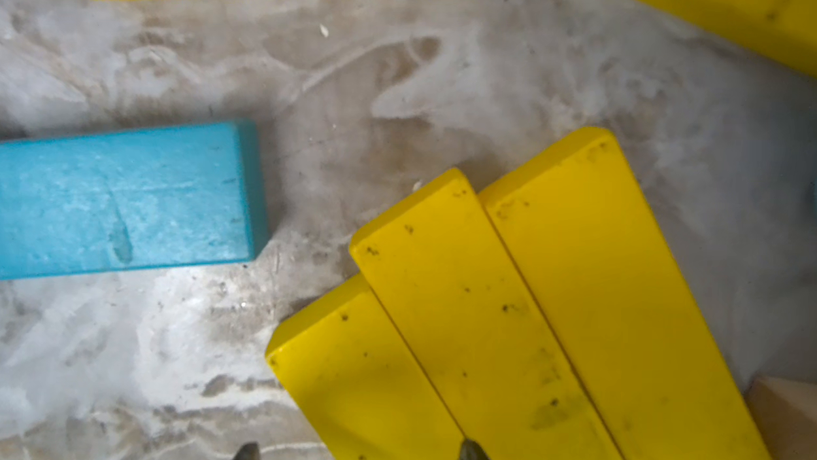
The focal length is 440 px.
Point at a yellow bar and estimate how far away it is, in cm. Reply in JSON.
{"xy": [568, 209], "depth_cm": 9.3}
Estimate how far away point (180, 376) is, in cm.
12.2
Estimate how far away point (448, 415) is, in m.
0.10
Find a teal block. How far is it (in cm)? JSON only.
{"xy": [154, 197], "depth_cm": 9.5}
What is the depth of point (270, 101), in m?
0.10
